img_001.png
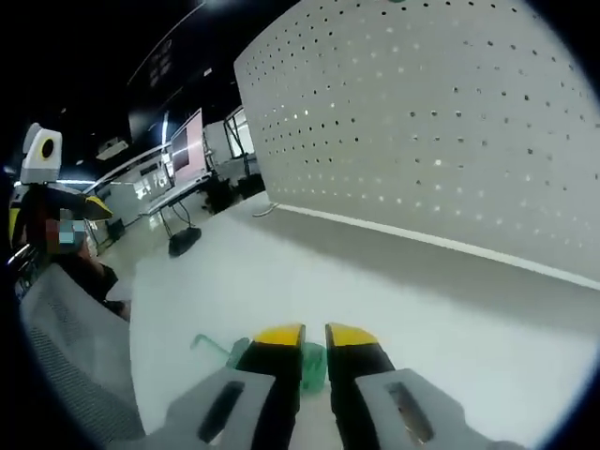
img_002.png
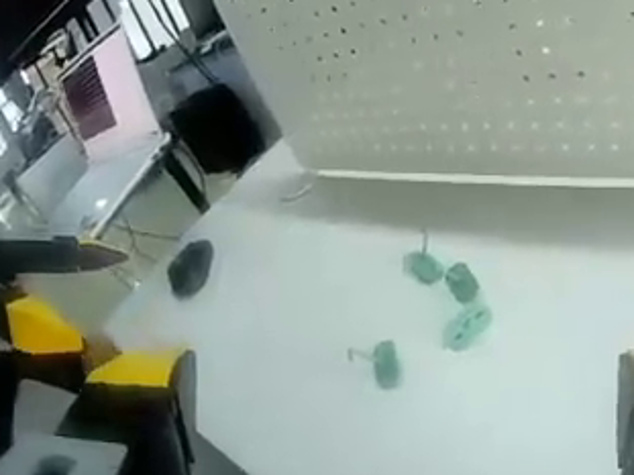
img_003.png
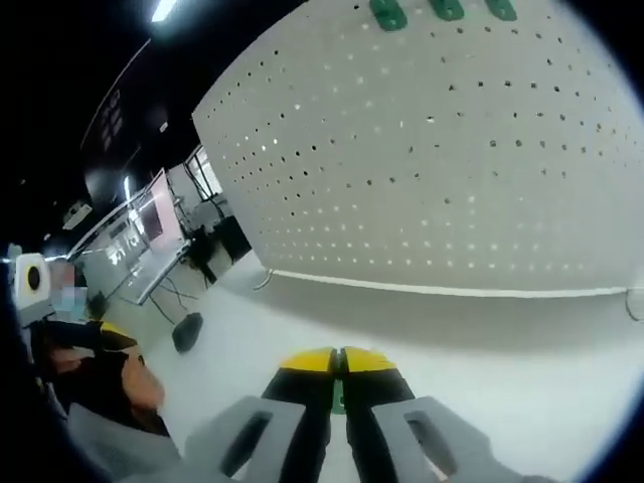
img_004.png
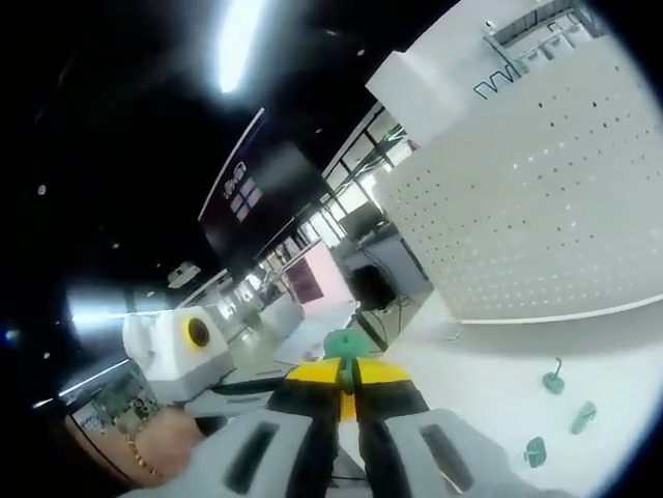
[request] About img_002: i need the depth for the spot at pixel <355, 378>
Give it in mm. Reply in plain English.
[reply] That's 355 mm.
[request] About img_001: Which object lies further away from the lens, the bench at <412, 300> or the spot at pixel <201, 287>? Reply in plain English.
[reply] The spot at pixel <201, 287> is more distant.
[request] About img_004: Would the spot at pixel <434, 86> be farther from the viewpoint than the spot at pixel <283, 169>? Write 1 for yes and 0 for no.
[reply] 1
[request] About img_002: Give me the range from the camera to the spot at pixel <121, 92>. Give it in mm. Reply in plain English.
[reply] Its depth is about 762 mm.
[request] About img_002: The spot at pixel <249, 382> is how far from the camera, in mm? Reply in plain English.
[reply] Estimated at 406 mm.
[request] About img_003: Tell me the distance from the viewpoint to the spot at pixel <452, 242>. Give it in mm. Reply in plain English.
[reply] Close to 202 mm.
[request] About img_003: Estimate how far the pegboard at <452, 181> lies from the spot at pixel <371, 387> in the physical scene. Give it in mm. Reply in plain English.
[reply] Straight line: 177 mm.
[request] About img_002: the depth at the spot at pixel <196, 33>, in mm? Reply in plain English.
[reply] The depth is 2845 mm.
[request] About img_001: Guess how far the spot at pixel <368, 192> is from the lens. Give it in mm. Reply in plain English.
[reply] The depth is 254 mm.
